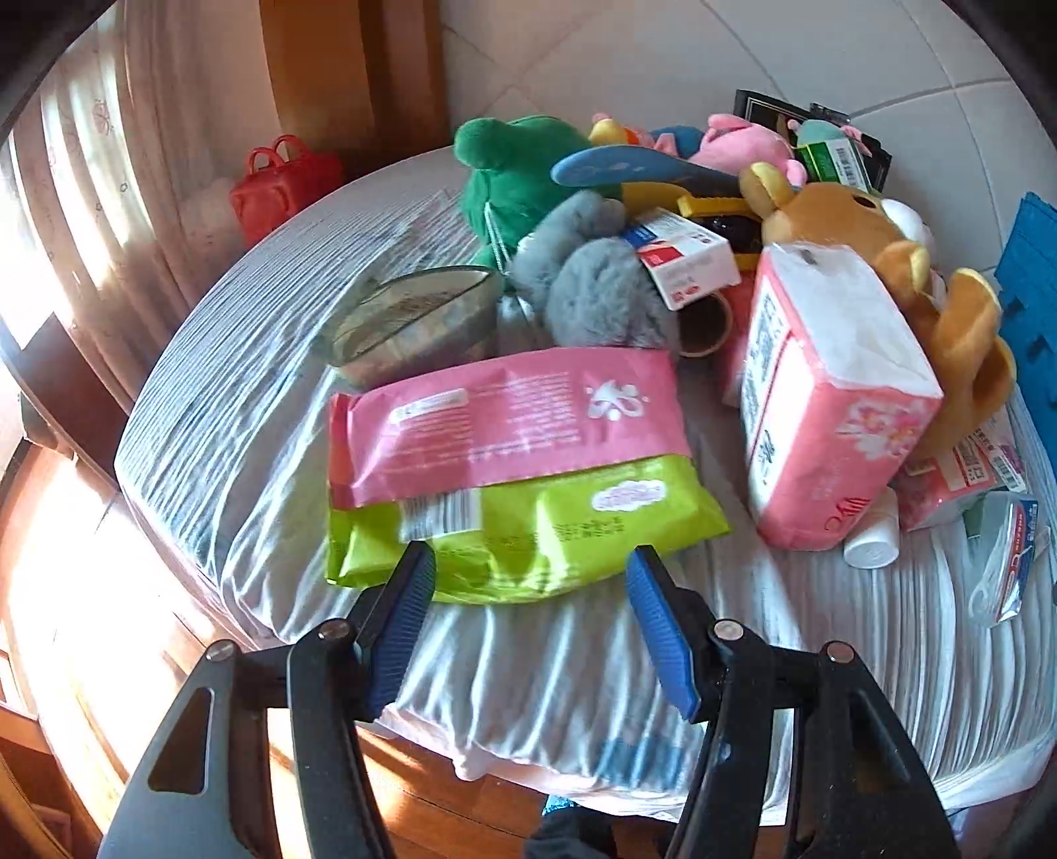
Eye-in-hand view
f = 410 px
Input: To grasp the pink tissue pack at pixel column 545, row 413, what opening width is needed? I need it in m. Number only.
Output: 0.054
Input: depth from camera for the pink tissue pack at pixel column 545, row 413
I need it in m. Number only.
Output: 0.167
